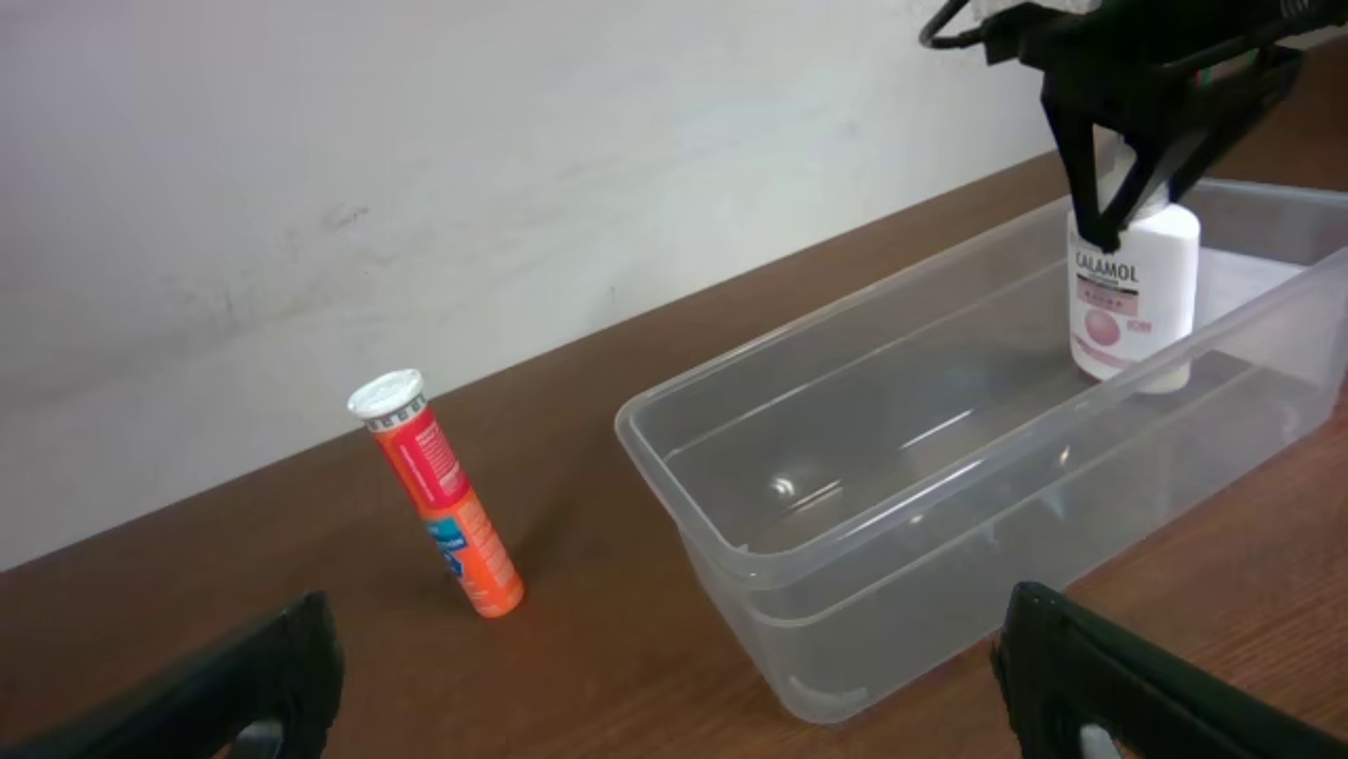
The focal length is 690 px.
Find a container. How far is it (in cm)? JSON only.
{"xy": [896, 464], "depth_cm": 36.8}
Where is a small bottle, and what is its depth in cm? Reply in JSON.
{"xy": [1134, 283], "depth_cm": 33.5}
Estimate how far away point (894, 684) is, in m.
0.256
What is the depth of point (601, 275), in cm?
61.9
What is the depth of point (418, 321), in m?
0.583
